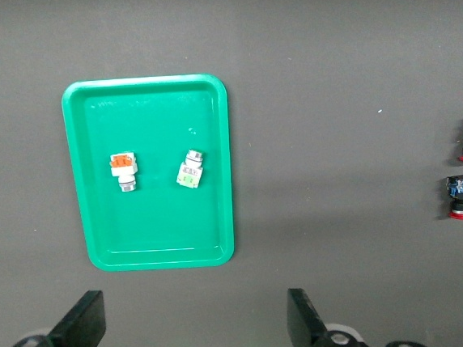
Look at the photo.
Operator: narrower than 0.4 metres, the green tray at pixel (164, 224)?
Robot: yes
